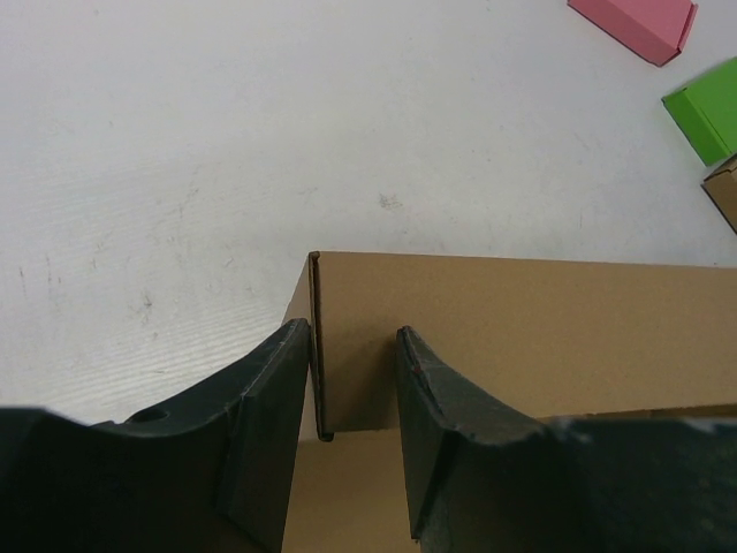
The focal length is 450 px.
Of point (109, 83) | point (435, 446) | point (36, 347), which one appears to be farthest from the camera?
point (109, 83)

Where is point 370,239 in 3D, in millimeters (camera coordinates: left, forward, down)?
(-3, 356, -33)

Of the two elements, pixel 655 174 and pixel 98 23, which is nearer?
pixel 98 23

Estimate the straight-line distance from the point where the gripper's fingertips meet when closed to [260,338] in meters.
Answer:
0.183

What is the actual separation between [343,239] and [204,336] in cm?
12.4

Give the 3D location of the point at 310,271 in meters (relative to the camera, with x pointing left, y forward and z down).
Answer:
(0.018, 0.149, -0.003)

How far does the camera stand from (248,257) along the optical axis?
12.92 inches

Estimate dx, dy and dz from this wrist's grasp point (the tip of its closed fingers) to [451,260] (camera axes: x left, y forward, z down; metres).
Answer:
(-0.036, 0.012, -0.024)

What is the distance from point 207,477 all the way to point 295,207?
0.981ft

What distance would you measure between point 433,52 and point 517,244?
0.193 m

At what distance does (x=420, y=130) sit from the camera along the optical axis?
391mm

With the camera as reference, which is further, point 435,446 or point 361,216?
point 361,216

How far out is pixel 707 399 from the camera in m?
0.173

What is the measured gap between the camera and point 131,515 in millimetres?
47

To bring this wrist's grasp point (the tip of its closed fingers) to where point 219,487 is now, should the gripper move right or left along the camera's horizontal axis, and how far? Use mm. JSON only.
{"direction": "left", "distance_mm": 16}

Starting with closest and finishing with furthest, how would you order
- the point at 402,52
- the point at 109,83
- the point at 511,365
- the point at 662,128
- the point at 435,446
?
the point at 435,446, the point at 511,365, the point at 109,83, the point at 402,52, the point at 662,128

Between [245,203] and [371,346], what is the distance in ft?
0.749

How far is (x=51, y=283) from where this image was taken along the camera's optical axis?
0.956 feet

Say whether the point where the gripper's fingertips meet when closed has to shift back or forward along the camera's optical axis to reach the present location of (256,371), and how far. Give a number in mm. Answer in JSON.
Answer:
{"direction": "back", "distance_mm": 50}

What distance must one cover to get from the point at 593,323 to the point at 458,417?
11.8 centimetres

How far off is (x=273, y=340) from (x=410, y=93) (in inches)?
13.13

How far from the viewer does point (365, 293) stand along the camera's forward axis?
0.148 meters

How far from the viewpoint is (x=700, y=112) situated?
457mm

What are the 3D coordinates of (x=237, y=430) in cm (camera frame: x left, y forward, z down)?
(2.1, 7.4, 2.4)

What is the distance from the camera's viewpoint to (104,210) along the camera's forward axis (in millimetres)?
310

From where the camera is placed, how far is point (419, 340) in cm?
12.6

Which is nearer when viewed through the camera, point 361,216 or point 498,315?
point 498,315
